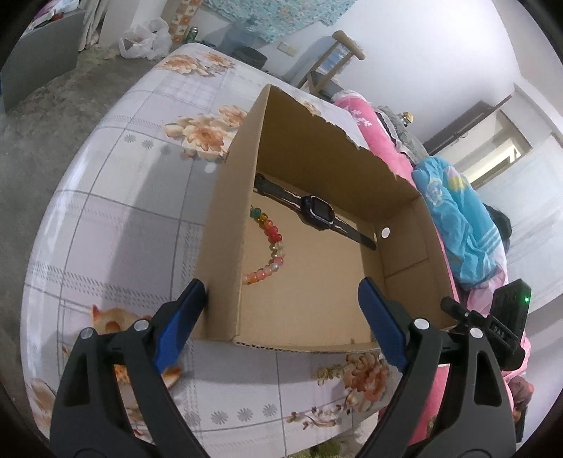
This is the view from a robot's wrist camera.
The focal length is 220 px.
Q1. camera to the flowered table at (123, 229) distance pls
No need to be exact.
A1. 0.15 meters

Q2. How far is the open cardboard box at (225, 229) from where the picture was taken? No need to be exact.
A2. 0.12 meters

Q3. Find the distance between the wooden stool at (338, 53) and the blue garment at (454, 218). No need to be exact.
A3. 1.62 meters

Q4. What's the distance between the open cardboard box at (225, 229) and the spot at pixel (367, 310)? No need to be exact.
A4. 0.09 meters

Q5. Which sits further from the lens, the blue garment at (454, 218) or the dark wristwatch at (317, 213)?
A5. The blue garment

